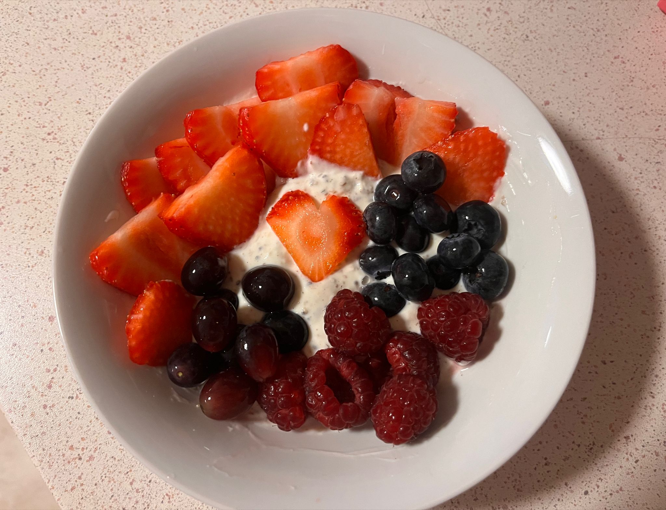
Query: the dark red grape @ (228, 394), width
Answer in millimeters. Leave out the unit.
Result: 15
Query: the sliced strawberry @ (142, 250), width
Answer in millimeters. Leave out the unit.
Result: 30
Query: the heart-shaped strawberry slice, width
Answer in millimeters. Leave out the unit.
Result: 33
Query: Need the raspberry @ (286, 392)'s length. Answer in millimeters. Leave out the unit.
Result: 26
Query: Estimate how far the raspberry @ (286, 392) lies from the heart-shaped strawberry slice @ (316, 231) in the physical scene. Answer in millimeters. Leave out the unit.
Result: 57
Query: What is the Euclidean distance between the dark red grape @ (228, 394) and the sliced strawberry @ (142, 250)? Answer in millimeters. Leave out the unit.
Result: 61
